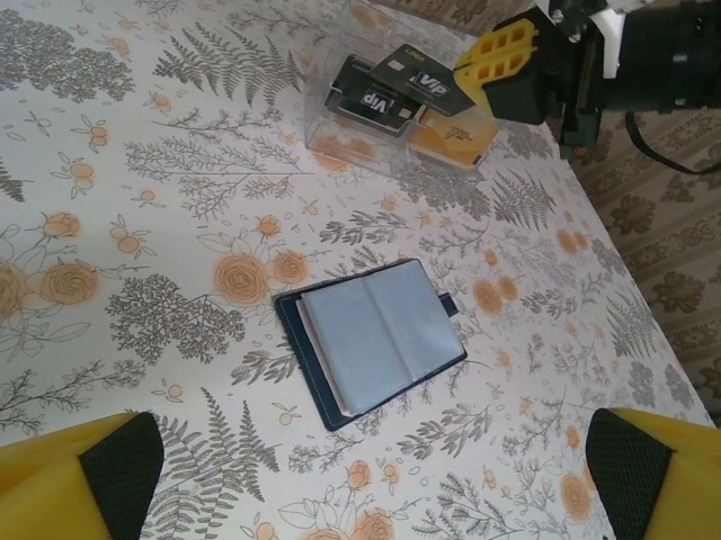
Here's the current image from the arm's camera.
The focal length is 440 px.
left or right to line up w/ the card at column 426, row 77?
For the card at column 426, row 77, it's right.
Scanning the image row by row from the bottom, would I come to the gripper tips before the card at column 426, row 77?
Yes.
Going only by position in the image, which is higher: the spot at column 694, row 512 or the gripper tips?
In the image, the gripper tips appear higher than the spot at column 694, row 512.
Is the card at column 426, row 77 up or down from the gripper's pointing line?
Move up.
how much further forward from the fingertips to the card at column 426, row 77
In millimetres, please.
310 millimetres.
